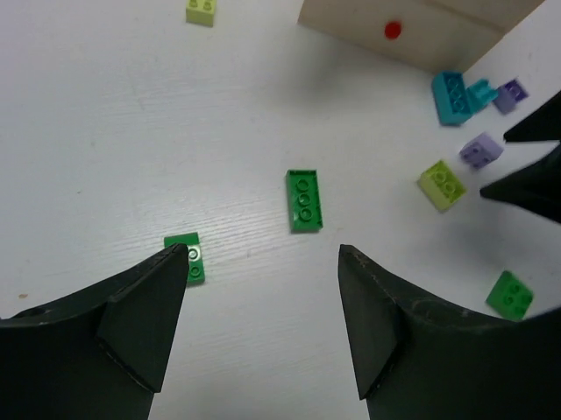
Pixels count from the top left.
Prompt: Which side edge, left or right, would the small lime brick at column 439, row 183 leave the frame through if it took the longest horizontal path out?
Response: Left

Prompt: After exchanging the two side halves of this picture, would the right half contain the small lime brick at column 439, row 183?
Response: No

